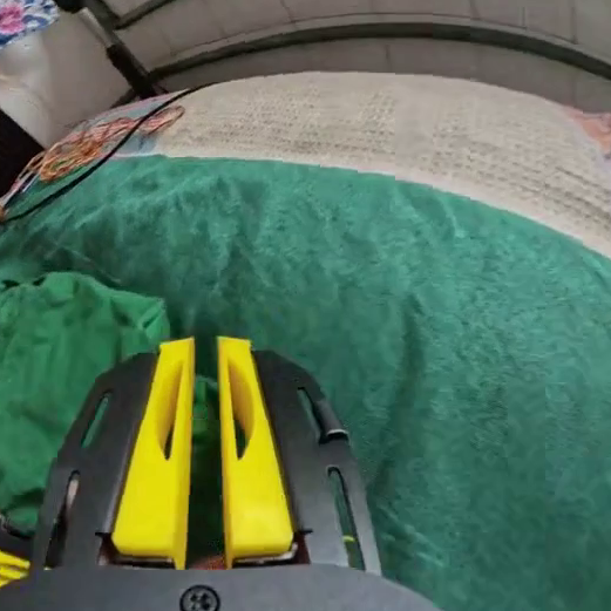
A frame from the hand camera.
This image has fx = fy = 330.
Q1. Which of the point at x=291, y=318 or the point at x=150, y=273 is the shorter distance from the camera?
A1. The point at x=291, y=318.

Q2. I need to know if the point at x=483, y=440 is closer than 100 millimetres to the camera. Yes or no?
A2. No.

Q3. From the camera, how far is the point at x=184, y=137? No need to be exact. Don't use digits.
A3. Five hundred fifteen millimetres.

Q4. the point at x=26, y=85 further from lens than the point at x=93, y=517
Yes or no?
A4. Yes.

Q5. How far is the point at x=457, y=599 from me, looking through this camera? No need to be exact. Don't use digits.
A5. One hundred forty-nine millimetres.

